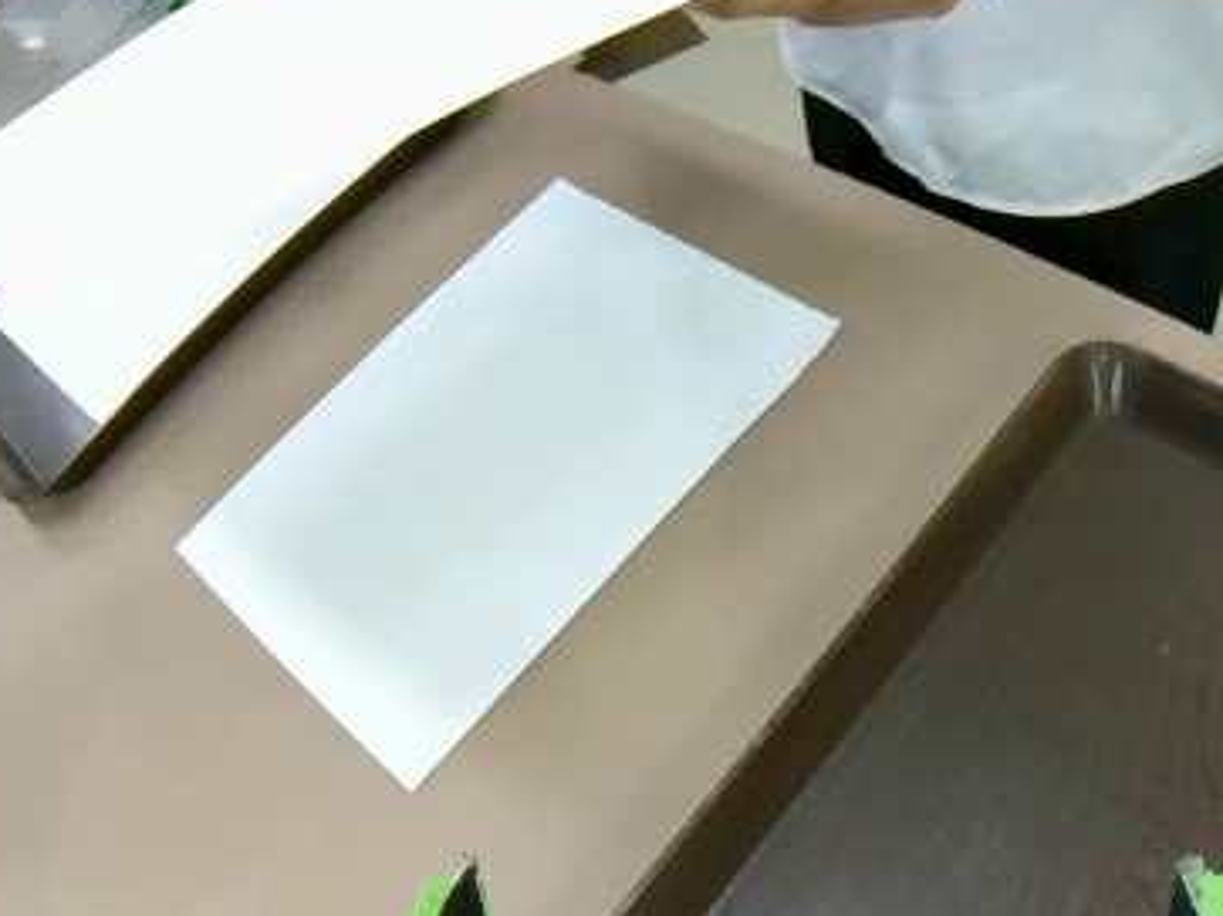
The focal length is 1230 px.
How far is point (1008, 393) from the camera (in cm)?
54.8
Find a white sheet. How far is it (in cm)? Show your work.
Position in the image: (484, 471)
Opposite edges: (292, 672), (685, 248)
Size in pixels = sqrt((685 - 292)**2 + (672 - 248)**2) = 578 px
Real size ~ 30.2 cm
Depth = focal length * real size / size in pixels = 1230 * 30.2 / 578 = 64.3 cm
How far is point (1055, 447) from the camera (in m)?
0.52
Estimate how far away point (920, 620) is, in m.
0.50
